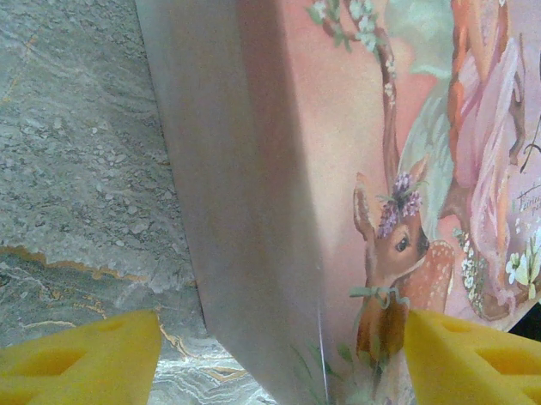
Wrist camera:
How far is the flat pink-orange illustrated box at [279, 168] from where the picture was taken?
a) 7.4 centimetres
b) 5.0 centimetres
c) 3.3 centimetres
a) 7.4 centimetres

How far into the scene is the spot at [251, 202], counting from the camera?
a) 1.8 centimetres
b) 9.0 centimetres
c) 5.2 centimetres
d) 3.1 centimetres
b) 9.0 centimetres

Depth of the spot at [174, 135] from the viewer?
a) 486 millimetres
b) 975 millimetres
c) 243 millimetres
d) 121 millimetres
d) 121 millimetres

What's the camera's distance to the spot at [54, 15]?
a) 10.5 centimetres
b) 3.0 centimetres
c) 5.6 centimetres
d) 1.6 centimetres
a) 10.5 centimetres

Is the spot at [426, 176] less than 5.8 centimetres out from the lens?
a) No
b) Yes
a) No

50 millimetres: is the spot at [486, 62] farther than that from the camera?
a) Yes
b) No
a) Yes

